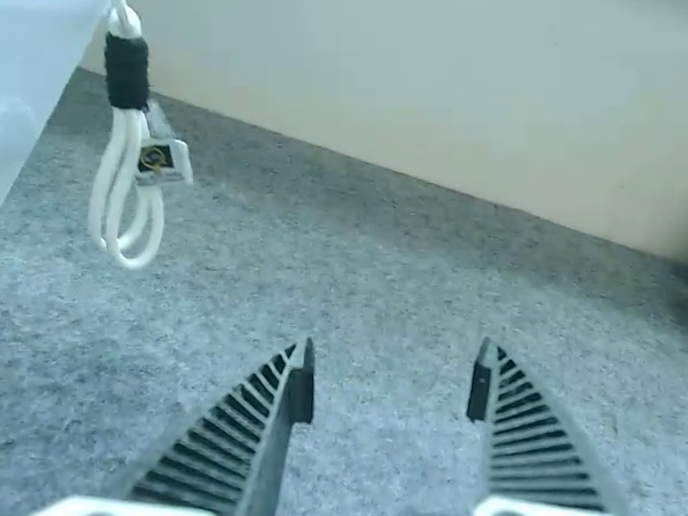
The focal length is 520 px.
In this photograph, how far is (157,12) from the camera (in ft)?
1.499

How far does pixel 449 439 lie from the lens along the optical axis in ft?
0.989

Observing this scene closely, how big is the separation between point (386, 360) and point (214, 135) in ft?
0.857

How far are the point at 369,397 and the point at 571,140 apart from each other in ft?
1.025

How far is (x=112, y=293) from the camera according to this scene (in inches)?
12.56

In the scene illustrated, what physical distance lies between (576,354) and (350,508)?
0.696 ft

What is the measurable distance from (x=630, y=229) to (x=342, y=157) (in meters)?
0.293

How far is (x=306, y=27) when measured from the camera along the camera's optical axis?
0.446m

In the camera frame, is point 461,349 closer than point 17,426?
No

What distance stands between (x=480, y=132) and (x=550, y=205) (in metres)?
0.106

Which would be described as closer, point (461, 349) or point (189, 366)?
point (189, 366)

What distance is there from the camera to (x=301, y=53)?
46.0cm

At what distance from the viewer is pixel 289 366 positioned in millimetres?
116

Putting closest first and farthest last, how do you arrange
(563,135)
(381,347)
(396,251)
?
(381,347) → (396,251) → (563,135)

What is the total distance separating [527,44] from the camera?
16.79 inches

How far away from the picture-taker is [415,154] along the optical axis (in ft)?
1.644

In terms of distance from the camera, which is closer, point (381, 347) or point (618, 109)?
point (381, 347)

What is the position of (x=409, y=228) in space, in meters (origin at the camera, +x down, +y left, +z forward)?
(-0.025, -0.056, 0.439)

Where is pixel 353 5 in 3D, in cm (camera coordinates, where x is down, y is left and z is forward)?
(-20.8, -0.8, 42.9)

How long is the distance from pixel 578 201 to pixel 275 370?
0.465 meters

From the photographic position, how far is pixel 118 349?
29.2cm

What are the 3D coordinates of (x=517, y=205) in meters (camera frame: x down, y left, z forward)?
(-0.052, -0.173, 0.516)

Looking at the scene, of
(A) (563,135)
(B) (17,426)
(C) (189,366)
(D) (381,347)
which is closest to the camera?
(B) (17,426)
